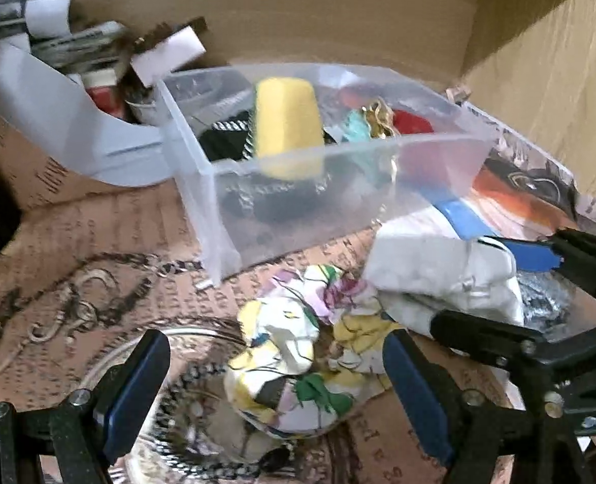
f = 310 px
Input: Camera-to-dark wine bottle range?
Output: Can't see any dark wine bottle
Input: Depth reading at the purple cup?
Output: Purple cup not visible
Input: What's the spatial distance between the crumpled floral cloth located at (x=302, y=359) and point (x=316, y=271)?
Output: 0.047 m
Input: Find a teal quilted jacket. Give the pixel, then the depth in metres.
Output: No teal quilted jacket in this image
